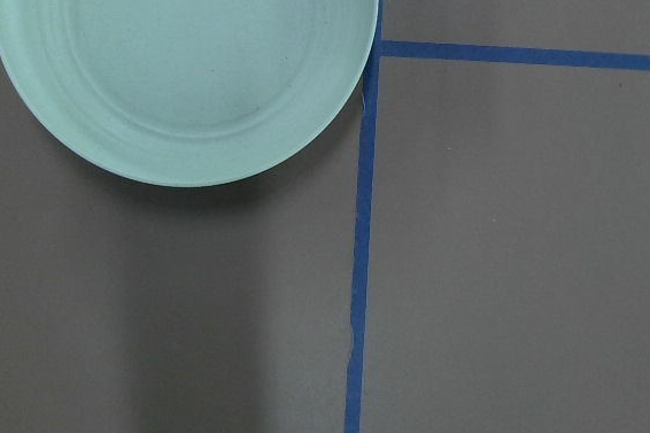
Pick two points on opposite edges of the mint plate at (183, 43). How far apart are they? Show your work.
Real size ≈ 21.6 cm
Opposite edges: (1, 58), (366, 58)
Apparent size = 366 − 1 = 365 px
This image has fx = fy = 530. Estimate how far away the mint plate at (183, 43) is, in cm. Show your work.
Depth = focal length × real size / apparent size = 530 × 21.6 / 365 = 31.4 cm
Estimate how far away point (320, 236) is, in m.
0.352
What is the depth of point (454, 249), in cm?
35.5
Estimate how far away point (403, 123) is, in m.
0.351
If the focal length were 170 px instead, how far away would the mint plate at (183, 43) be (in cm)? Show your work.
Depth = focal length × real size / apparent size = 170 × 21.6 / 365 = 10.1 cm
